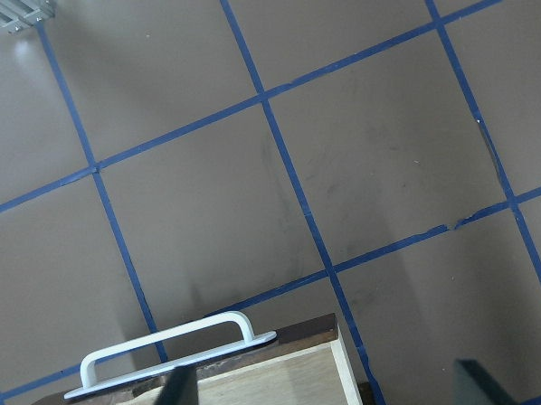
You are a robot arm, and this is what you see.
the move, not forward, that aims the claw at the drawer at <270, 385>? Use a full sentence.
To aim the arm at the drawer at <270, 385>, jog it 3.3 cm to the left and 13.1 cm down.
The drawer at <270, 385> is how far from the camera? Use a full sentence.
Looking through the camera, the drawer at <270, 385> is about 41.4 cm away.
